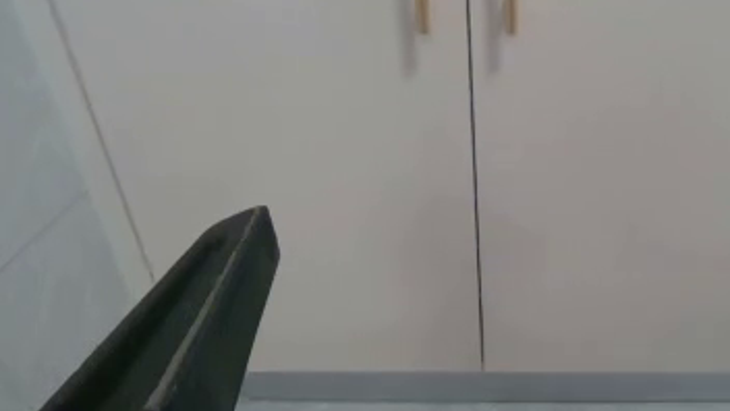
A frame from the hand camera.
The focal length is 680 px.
Find the double doors. Give the pixel, then the depth in cm.
689,121, 66 centimeters
Length of the straight line joining the surface at 316,50 and the surface at 691,376 in cm? No need to be exact.
roughly 66 centimeters
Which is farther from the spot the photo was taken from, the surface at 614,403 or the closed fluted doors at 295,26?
can't see any closed fluted doors
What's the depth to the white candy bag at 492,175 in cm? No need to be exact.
white candy bag not found
